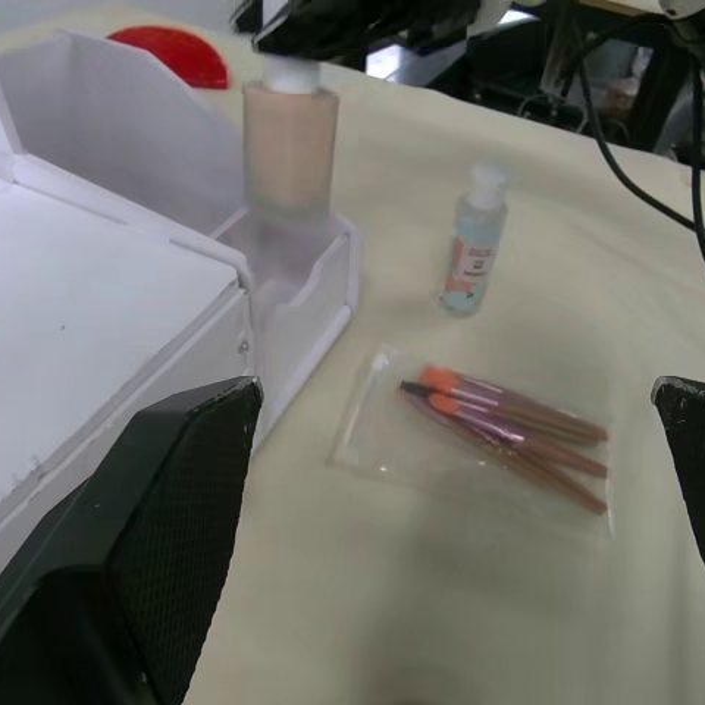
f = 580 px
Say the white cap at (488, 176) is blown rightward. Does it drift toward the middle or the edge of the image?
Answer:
The edge.
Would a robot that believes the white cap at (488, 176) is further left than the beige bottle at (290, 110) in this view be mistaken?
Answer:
Yes.
